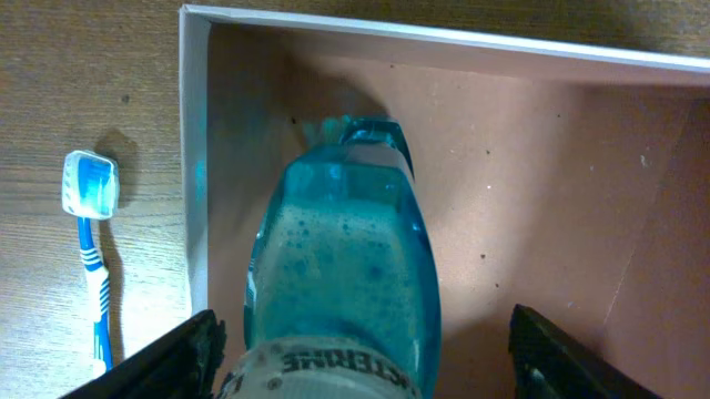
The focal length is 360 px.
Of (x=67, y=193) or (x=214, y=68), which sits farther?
(x=67, y=193)

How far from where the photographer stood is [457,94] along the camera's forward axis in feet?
0.576

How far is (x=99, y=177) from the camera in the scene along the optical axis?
199mm

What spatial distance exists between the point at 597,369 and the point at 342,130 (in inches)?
5.84

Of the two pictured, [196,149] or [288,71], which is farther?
[288,71]

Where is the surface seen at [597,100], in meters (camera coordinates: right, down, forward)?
(0.116, -0.046, 0.169)

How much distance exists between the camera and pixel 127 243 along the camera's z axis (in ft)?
0.732

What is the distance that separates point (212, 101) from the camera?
0.109 meters

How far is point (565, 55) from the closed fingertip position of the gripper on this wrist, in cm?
9.4

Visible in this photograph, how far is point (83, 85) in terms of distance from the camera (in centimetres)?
19.8

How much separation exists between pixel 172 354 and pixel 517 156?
16.9cm

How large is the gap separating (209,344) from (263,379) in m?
0.033

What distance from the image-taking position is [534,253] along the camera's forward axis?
19.3 cm

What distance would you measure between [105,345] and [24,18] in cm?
20.2

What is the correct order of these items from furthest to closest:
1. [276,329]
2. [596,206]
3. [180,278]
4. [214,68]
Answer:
1. [180,278]
2. [596,206]
3. [214,68]
4. [276,329]

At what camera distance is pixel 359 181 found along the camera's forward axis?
0.083 meters

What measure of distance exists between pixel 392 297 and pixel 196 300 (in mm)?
77

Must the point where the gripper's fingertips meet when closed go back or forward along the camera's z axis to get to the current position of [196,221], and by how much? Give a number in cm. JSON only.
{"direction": "forward", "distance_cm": 1.8}

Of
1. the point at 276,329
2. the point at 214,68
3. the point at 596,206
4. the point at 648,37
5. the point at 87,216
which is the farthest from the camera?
the point at 87,216

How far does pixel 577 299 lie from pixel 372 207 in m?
0.176

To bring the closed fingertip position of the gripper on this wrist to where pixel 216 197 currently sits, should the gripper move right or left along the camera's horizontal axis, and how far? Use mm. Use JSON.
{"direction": "left", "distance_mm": 46}

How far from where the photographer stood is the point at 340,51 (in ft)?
0.554

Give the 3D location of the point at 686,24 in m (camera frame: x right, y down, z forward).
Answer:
(0.147, -0.076, 0.157)

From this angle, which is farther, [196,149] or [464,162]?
[464,162]

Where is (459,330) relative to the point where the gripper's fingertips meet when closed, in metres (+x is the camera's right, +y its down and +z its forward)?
(0.064, 0.043, 0.116)

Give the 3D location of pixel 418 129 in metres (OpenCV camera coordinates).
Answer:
(0.034, -0.035, 0.182)

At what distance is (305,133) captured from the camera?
0.189 meters
